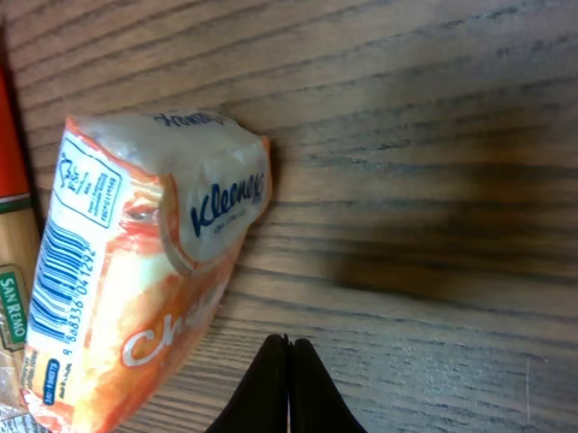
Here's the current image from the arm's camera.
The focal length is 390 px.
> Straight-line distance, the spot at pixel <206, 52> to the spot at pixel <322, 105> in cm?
3.8 cm
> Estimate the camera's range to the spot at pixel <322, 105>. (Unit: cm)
10.3 cm
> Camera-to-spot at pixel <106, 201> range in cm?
7.1 cm
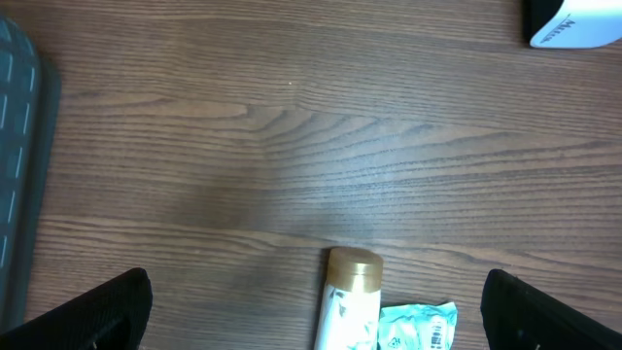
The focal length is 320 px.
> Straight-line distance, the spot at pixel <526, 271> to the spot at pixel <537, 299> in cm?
29.6 cm
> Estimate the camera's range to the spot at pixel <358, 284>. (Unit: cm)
25.9 cm
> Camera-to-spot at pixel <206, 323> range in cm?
29.7 cm
